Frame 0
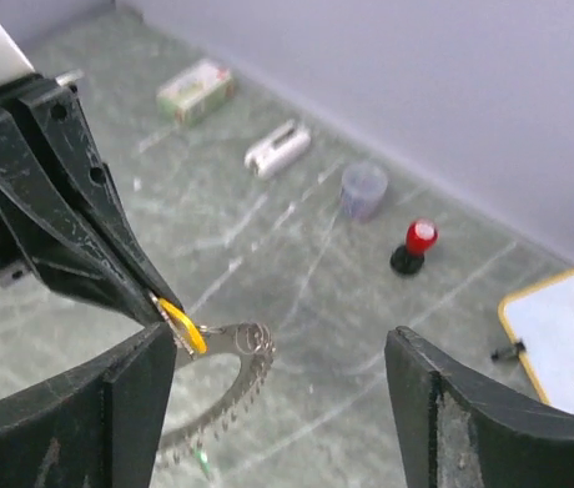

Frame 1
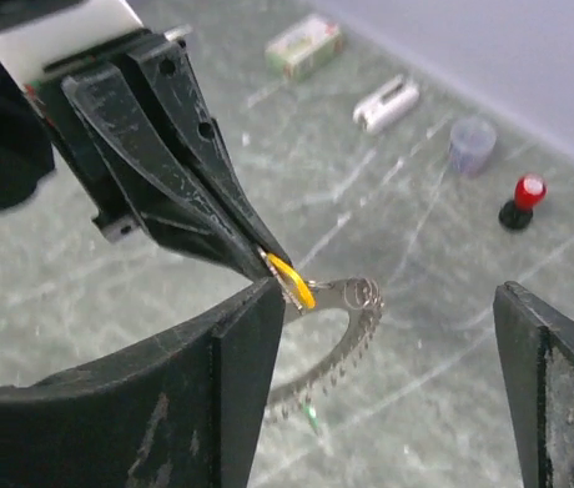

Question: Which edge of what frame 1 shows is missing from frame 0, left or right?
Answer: left

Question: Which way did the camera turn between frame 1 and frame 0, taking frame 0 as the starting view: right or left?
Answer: left

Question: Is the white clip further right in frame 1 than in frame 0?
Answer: yes

